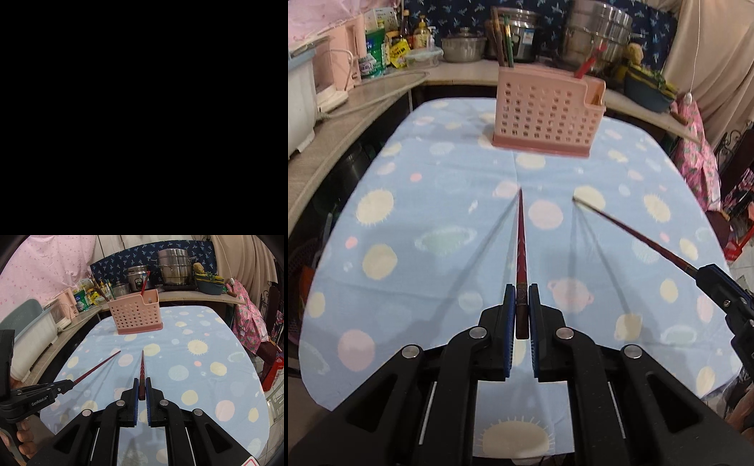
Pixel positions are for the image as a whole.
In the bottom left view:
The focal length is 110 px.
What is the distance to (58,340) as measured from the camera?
0.46 meters

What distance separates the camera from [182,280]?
0.67 metres

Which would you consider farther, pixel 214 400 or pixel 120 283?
pixel 120 283

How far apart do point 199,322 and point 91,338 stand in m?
0.50

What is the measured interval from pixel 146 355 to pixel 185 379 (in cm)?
13.3

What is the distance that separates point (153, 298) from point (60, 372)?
476 millimetres

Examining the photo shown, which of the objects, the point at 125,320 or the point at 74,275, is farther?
the point at 74,275

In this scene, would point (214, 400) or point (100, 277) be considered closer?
point (214, 400)

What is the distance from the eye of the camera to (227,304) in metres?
0.61

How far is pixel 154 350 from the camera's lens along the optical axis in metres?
0.33

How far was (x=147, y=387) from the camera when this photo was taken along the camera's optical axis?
0.10m

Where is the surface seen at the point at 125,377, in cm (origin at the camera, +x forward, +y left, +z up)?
(27.6, 4.4, -6.0)

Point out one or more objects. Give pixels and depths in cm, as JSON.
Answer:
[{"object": "basket", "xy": [137, 315], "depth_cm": 37.9}]

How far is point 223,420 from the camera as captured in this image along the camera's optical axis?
5.38 inches

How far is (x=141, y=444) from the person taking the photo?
150 mm

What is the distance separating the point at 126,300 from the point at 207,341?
0.30 metres

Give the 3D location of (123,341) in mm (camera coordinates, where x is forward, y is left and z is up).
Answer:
(403, 72, 50)

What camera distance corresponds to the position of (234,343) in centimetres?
26.4
